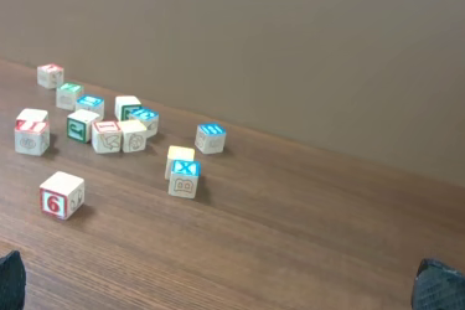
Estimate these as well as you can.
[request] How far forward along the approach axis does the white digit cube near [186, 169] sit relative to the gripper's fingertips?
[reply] 31 centimeters
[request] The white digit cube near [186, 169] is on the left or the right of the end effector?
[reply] left
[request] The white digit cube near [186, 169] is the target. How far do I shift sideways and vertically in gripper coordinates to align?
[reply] left: 4 centimeters, down: 15 centimeters
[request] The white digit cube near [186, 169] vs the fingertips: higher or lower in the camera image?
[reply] higher
